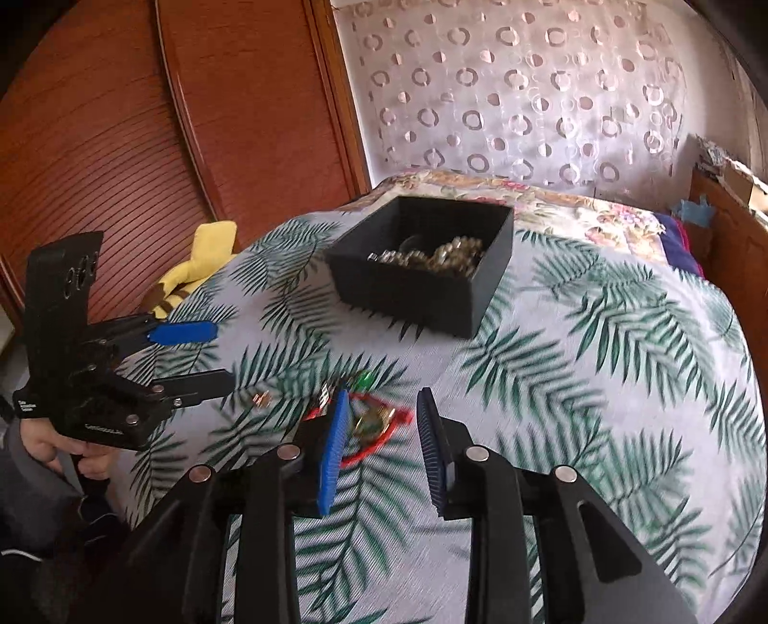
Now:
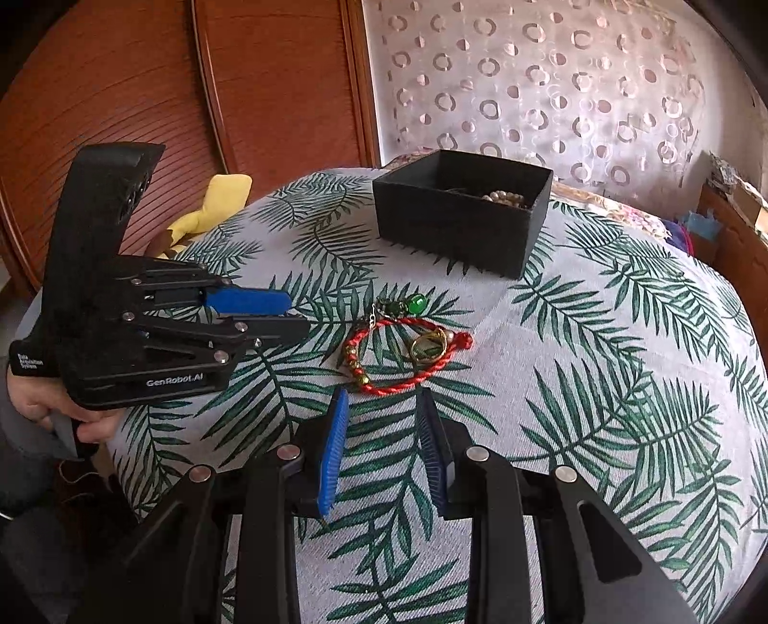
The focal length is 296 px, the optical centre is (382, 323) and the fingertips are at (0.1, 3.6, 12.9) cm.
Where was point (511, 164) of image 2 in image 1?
[469, 205]
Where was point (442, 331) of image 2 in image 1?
[385, 409]
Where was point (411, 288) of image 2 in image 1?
[363, 360]
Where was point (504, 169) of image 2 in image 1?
[461, 210]
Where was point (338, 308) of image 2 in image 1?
[298, 383]
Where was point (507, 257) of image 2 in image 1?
[458, 318]
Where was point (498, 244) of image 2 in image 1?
[448, 307]
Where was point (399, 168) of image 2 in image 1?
[354, 227]
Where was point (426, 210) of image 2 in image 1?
[374, 279]
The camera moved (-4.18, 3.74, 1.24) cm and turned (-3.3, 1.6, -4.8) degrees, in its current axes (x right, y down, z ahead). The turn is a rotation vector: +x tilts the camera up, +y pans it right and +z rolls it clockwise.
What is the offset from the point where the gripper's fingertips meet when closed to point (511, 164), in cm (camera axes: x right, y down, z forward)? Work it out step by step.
Same point in image 1: (469, 205)
Lens distortion: too large to triangulate
Depth by eye ≈ 24.6 cm
Right of the camera ≈ 12.9 cm
Down from the camera ≈ -16.0 cm
From the fingertips = (right, down, depth) - fingertips = (12.9, -16.0, 24.6) - (0.1, 3.6, 12.9) = (12.8, -19.6, 11.7) cm
Between the fingers? no
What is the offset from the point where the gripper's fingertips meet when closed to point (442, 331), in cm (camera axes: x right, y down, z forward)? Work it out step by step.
Same point in image 1: (385, 409)
Lens distortion: small
Corrected for the turn = (385, 409) rotated by (3.3, -1.6, 4.8) degrees = (370, 390)
Parallax in x = 370 - 442 = -72 px
Pixels from centre = 370 - 382 = -12 px
Depth = (focal length * move right - pixels from centre * move ahead) / parallax = (296 * (-4.18) - (-12) * 1.24) / (-72) = (-1237.28 - (-14.88)) / (-72) = -1222.4 / (-72) = 17.0 cm
Right of the camera = (x - centre x) * depth / focal length = (442 - 382) * 17.0 / 296 = 3.4 cm
Down from the camera = (y - centre y) * depth / focal length = (331 - 323) * 17.0 / 296 = 0.5 cm
From the fingertips = (right, down, depth) - fingertips = (3.4, 0.5, 17.0) - (0.1, 3.6, 12.9) = (3.3, -3.1, 4.1) cm
Between the fingers? no
